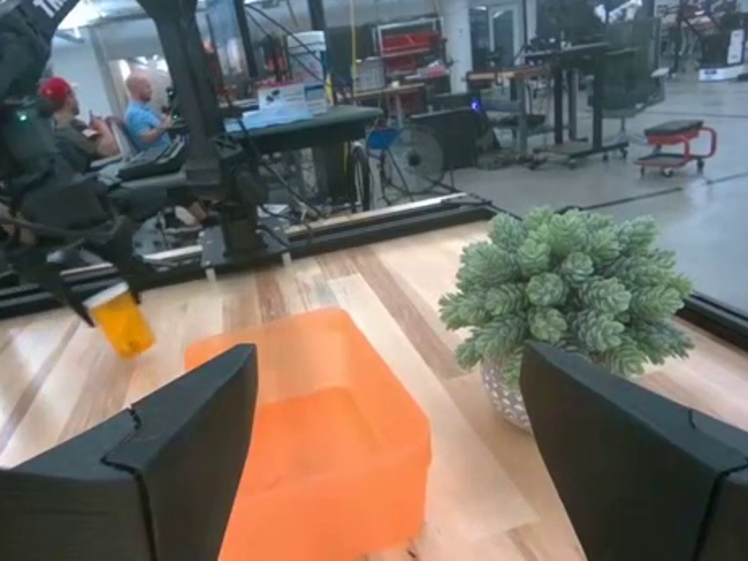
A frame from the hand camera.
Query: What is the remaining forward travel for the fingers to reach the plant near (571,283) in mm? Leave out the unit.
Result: 188
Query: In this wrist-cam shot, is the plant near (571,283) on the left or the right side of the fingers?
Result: right
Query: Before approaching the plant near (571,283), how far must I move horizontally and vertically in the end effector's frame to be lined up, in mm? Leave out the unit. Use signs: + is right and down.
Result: (124, 57)
